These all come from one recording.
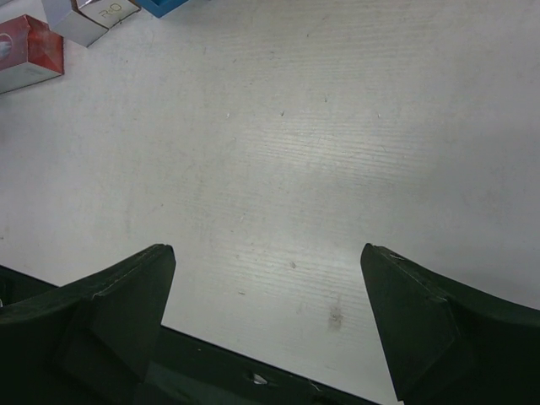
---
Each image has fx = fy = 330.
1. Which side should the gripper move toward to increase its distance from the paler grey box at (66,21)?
right
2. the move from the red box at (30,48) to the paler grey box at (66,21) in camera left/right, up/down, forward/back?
right: 0.054 metres / up: 0.016 metres / back: 0.024 metres
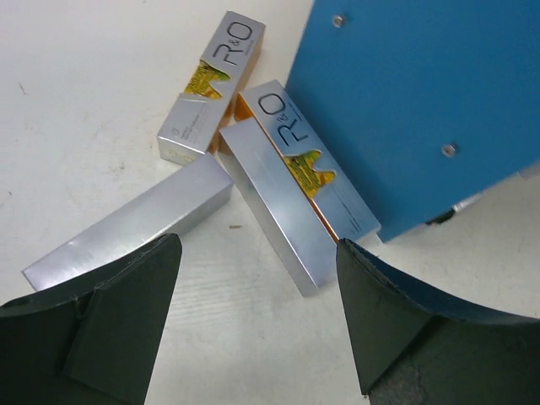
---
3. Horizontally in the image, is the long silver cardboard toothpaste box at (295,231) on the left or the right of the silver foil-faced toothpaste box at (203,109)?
right
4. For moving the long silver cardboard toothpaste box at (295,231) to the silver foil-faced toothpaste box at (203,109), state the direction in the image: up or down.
up
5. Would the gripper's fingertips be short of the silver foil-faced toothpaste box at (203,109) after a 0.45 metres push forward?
no
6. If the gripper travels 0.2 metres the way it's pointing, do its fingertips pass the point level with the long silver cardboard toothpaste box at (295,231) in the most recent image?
yes
